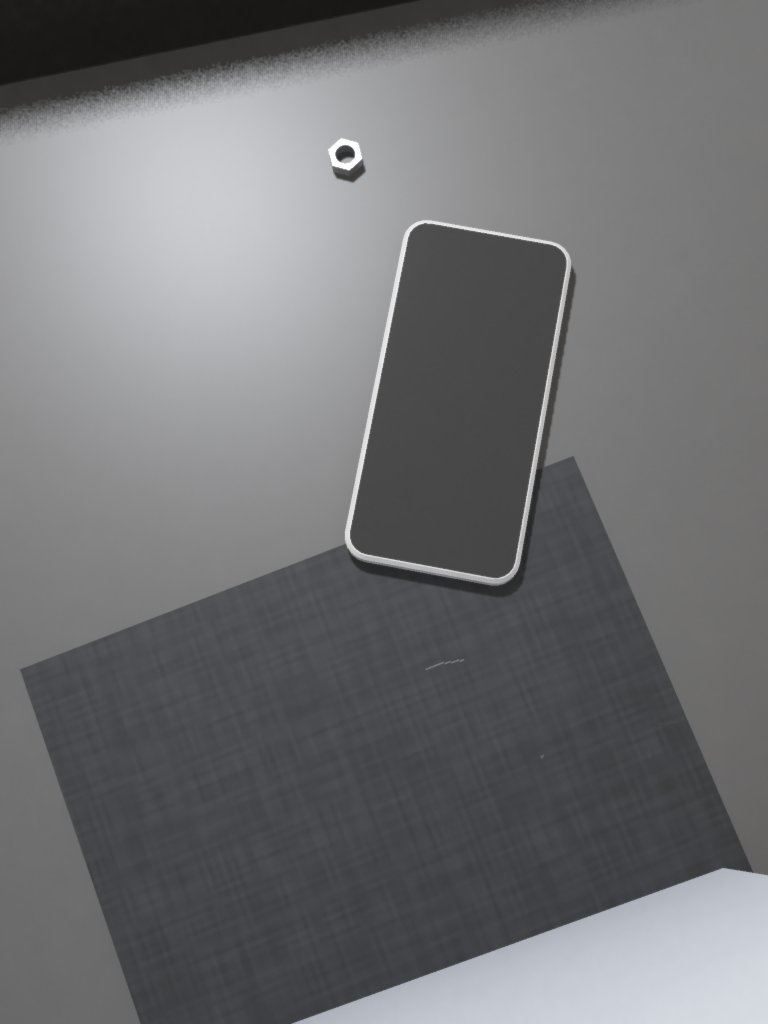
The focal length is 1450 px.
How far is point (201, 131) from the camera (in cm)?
62.8
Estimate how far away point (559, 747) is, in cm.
57.3
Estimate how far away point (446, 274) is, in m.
0.604
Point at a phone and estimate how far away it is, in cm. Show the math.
Position in the image: (459, 403)
Edge pixels: (427, 573), (490, 231)
Size in pixels = sqrt((490 - 427)^2 + (573 - 231)^2) = 348 px
Physical size ≈ 14.7 cm
Depth = focal length * physical size / size in pixels = 1450 * 14.7 / 348 = 61.2 cm
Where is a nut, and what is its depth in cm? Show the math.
Position in the image: (341, 148)
Edge pixels: (345, 140), (345, 174)
Size in pixels = 174 - 140 = 34 px
Physical size ≈ 1.5 cm
Depth = focal length * physical size / size in pixels = 1450 * 1.5 / 34 = 64.0 cm
